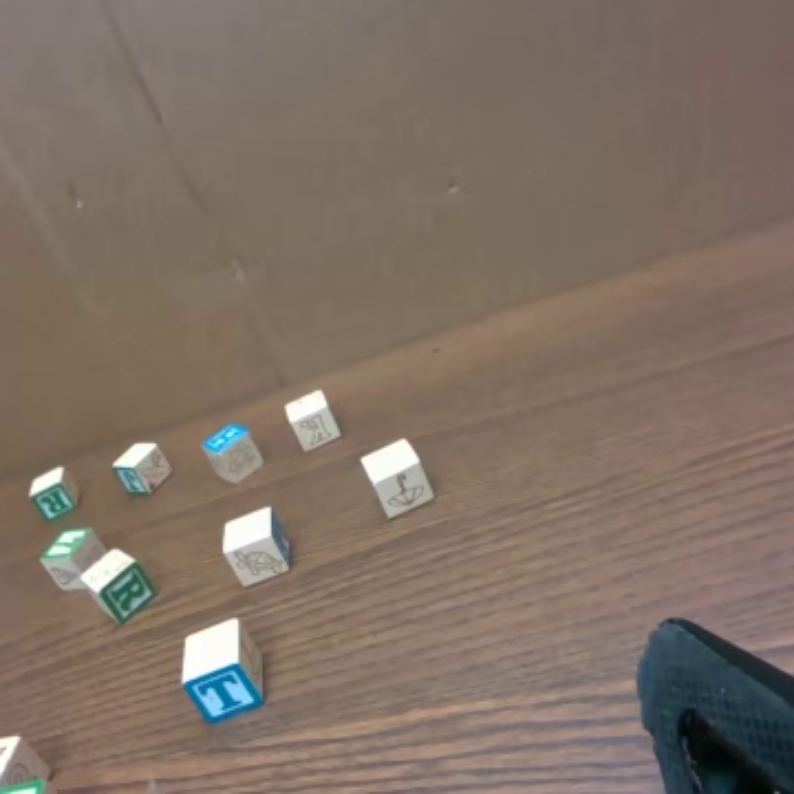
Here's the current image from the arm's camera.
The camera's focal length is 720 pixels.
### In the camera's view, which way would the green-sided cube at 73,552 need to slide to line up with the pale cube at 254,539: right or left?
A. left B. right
B. right

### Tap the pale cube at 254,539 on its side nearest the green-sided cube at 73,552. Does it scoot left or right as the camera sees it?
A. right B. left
A. right

